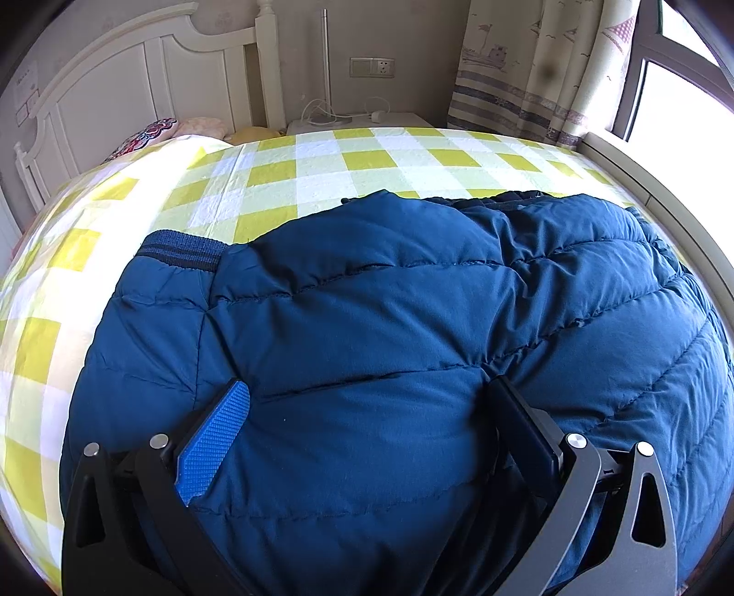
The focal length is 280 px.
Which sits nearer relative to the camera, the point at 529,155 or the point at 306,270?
the point at 306,270

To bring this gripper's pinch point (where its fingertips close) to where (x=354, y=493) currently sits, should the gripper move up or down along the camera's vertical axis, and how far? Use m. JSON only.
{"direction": "down", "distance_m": 0.033}

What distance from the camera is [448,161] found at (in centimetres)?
32.6

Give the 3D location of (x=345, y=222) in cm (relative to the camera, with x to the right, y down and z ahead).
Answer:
(-1.2, -4.2, 14.3)

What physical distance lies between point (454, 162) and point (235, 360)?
1.121ft

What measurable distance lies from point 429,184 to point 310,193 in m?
0.127

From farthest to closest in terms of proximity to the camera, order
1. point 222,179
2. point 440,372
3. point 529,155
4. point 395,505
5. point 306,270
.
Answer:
1. point 529,155
2. point 222,179
3. point 306,270
4. point 440,372
5. point 395,505

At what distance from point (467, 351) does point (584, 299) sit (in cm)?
7.4

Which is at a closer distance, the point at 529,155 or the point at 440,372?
the point at 440,372

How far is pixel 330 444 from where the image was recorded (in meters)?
0.095

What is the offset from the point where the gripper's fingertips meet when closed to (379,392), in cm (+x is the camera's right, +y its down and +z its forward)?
(0.4, -0.1, -2.7)

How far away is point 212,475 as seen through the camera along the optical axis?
7.2 centimetres

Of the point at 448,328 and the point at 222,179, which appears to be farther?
the point at 222,179

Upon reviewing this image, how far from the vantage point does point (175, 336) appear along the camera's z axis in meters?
0.121

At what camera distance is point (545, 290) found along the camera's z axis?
0.402 feet

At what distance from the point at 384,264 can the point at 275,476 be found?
10.2 cm

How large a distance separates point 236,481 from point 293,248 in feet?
0.373

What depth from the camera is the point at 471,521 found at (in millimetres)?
77

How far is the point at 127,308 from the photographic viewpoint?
0.119 meters

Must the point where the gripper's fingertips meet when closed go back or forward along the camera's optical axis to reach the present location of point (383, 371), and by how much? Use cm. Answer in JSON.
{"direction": "back", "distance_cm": 2.3}

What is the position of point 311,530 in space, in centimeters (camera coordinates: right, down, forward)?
(-2.0, 8.2, 7.6)

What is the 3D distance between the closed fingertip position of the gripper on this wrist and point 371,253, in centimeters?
5.8

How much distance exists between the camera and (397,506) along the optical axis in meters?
0.082

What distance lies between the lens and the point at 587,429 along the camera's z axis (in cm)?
8.7

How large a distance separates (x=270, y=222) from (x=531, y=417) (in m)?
0.240

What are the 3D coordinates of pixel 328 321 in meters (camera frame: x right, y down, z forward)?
(-0.017, 0.008, 0.119)

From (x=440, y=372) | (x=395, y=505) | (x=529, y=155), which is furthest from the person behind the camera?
(x=529, y=155)
